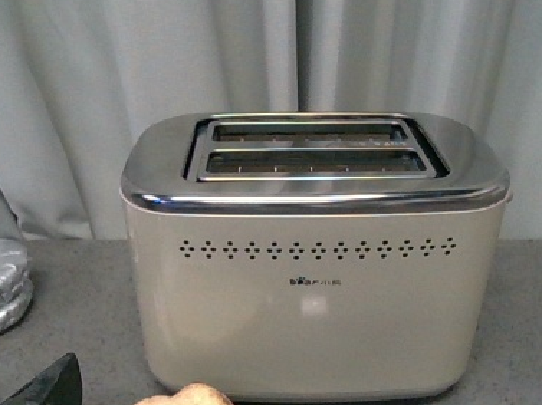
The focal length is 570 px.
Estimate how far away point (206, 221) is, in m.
0.340
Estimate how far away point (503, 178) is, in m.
0.353
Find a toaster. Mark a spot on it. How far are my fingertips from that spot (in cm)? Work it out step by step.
Where the fingertips would meet: pixel (303, 369), depth ≈ 10.0 cm
Toaster: pixel (312, 247), depth ≈ 34.8 cm
Ahead = object depth - fingertip depth = 34.8 - 10.0 = 24.8 cm
Right of the fingertips ≈ 2.5 cm
Down from the fingertips ≈ -1.8 cm
Straight-line distance = sqrt(ahead^2 + right^2 + down^2) = sqrt(24.8^2 + 2.5^2 + (-1.8)^2) = 25.0 cm
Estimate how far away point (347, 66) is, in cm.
57.0
